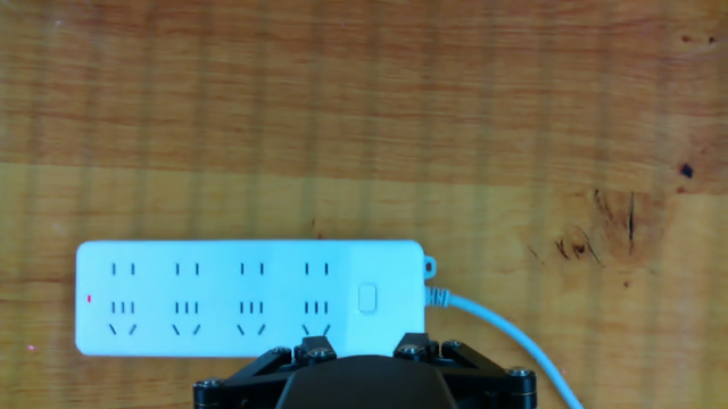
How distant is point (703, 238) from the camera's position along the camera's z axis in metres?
0.351

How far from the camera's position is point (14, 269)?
1.214ft

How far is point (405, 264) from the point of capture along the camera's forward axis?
33.2 centimetres

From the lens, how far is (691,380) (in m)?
0.349

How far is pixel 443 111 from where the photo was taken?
1.183 feet

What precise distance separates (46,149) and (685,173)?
450mm

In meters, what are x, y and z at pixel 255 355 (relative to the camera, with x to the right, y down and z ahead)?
(-0.073, 0.093, 0.334)

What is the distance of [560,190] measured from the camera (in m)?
0.356

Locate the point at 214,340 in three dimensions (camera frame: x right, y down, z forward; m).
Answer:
(-0.100, 0.083, 0.334)

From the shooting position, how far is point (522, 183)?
0.357 m

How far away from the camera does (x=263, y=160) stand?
366mm

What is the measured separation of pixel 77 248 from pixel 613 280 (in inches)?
14.82

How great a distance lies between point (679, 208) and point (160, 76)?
374mm

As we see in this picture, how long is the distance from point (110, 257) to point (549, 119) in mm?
310

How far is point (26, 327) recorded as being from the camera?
368 mm

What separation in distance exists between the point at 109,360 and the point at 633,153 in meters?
0.393

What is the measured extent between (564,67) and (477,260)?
0.147 meters

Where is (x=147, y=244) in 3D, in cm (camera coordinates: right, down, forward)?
(-14.5, 2.2, 33.9)
